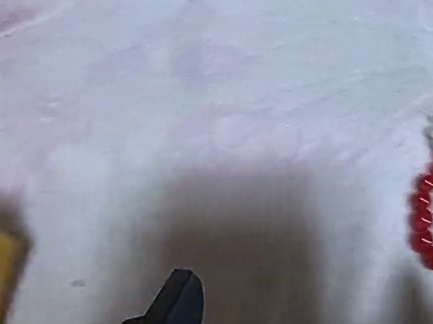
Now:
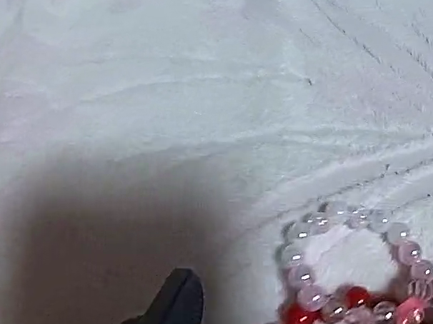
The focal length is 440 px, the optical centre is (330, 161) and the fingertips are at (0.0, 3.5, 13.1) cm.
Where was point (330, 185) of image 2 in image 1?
out of view
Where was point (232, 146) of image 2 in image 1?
[390, 72]
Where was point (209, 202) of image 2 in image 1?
[377, 104]
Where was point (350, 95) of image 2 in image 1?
out of view
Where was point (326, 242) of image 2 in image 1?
out of view
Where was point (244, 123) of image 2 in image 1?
[397, 60]
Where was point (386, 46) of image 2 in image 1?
out of view
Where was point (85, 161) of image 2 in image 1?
[279, 85]
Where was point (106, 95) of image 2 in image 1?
[287, 45]
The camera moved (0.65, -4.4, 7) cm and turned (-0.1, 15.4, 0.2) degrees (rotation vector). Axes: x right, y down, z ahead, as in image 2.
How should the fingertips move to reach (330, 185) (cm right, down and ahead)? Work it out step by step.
Match in image 1: out of view, so can't triangulate
Depth by eye: about 16.4 cm
Right of the camera = (x - centre x) * depth / focal length = (330 - 330) * 16.4 / 440 = 0.0 cm
Down from the camera = (y - centre y) * depth / focal length = (185 - 161) * 16.4 / 440 = 0.9 cm
From the fingertips = (right, down, depth) - fingertips = (0.0, 0.9, 16.4) - (0.0, 3.5, 13.1) = (0.0, -2.6, 3.3) cm
Between the fingers? no
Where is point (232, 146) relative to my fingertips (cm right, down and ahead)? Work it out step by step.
Match in image 1: (390, 72)
Lens distortion: small
Corrected for the turn = (390, 72) rotated by (0.1, -15.4, -0.2) degrees = (271, 71)
Shift in y = 71 - 146 = -75 px
Pixels from centre = 71 - 161 = -90 px
Depth = (focal length * move down - pixels from centre * move ahead) / shift = (440 * (-4.4) - (-90) * 7) / (-75) = (-1936 - (-630)) / (-75) = -1306 / (-75) = 17.4 cm
Right of the camera = (x - centre x) * depth / focal length = (232 - 330) * 17.4 / 440 = -3.9 cm
Down from the camera = (y - centre y) * depth / focal length = (146 - 161) * 17.4 / 440 = -0.6 cm
From the fingertips = (right, down, depth) - fingertips = (-3.9, -0.6, 17.4) - (0.0, 3.5, 13.1) = (-3.9, -4.1, 4.3) cm
Between the fingers? no
